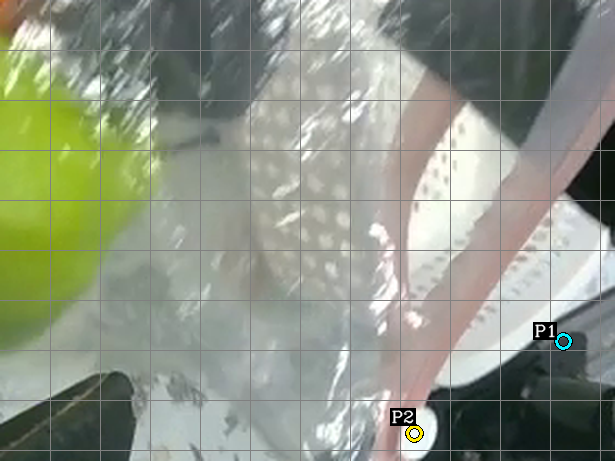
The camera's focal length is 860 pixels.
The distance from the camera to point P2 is 23.1cm.
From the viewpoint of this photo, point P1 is 62.7cm away.
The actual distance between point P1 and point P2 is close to 42.9cm.
